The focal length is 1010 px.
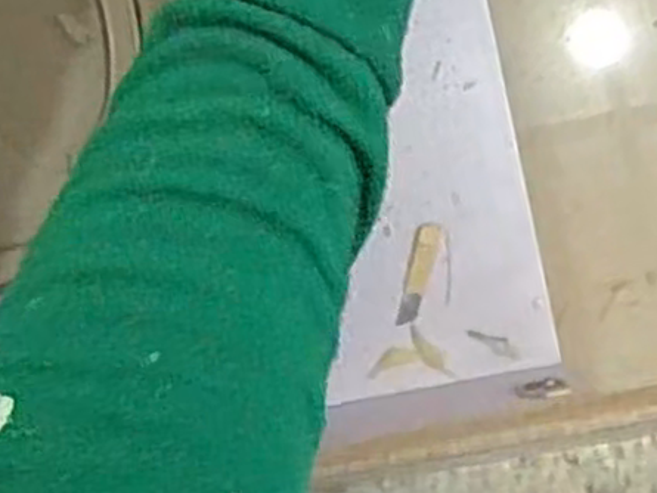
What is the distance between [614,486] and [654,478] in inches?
0.43

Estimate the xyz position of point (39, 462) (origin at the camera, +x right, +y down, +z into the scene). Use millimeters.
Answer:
(-59, 44, 205)

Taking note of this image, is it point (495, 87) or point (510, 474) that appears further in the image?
point (495, 87)

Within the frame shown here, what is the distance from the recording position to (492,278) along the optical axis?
102.0cm

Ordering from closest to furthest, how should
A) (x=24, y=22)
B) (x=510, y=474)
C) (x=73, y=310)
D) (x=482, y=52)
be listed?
(x=73, y=310)
(x=510, y=474)
(x=24, y=22)
(x=482, y=52)

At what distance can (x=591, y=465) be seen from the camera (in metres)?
0.293

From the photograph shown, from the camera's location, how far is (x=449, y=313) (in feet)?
3.348

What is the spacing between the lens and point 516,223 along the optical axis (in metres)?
1.015

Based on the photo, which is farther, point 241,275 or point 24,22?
point 24,22

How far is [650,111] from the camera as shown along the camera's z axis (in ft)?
3.686

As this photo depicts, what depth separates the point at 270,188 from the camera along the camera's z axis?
0.749ft

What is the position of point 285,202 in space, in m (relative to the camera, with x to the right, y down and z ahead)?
(-0.010, -0.010, 0.231)

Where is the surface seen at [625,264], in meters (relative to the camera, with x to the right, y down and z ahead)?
(0.317, 0.018, 1.140)

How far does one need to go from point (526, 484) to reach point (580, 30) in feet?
2.982

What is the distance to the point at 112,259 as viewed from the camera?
0.220 meters

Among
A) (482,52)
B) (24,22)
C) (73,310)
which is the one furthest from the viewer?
(482,52)

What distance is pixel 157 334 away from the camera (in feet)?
0.703

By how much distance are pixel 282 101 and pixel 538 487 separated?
0.136 meters

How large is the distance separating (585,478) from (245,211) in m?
0.133

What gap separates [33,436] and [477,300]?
0.839 meters

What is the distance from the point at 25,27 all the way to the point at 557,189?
64.0 centimetres

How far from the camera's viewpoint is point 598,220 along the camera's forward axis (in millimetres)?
1146
